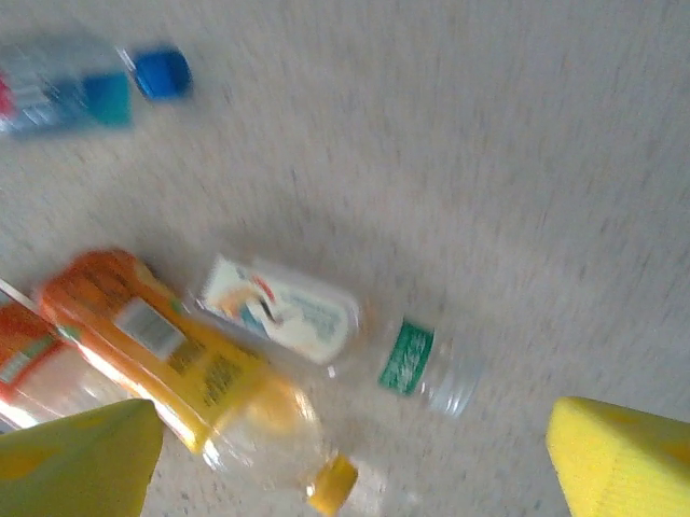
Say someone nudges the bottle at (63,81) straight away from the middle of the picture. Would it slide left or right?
Left.

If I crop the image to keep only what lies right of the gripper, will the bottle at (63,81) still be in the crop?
No.

